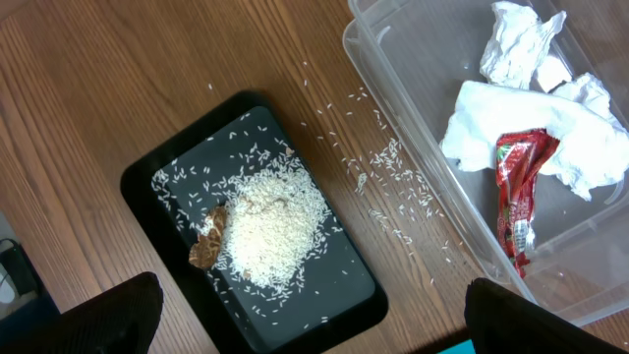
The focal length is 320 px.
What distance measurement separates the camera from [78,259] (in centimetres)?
38.9

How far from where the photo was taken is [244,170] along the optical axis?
1.176ft

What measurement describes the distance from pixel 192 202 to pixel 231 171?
0.060 metres

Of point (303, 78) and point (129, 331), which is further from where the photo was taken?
point (303, 78)

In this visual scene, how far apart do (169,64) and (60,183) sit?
0.200m

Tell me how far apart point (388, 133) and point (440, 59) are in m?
0.092

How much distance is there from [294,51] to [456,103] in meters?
0.176

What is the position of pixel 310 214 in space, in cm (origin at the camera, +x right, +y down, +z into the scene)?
(-0.6, 4.0, 35.4)

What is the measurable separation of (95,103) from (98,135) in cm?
3.7

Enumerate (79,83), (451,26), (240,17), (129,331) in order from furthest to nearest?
(79,83) > (240,17) > (451,26) > (129,331)

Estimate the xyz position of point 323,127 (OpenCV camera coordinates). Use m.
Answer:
(0.009, -0.056, 0.349)

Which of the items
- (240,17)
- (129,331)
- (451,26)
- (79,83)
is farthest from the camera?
(79,83)

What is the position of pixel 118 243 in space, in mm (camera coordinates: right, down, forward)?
(-238, 78, 382)

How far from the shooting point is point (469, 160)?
12.63 inches

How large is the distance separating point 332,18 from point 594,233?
0.354 m

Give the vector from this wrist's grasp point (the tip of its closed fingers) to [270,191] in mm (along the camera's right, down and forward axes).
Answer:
(-49, -19, 261)

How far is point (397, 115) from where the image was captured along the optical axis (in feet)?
1.116

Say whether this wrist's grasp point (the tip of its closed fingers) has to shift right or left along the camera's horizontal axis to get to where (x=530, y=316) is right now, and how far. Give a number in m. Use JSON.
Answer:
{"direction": "right", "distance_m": 0.048}

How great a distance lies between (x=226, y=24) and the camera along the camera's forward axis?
1.150 feet

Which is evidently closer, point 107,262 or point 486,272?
point 486,272

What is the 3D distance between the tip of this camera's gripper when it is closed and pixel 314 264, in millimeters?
271

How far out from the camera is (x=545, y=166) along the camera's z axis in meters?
0.306

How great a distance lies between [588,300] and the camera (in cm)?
24.8

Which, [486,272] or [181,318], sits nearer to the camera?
[486,272]

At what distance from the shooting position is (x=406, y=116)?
0.335 meters

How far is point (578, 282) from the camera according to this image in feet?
0.900

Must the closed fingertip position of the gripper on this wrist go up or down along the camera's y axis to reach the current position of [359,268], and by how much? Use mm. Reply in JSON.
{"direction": "down", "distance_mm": 67}
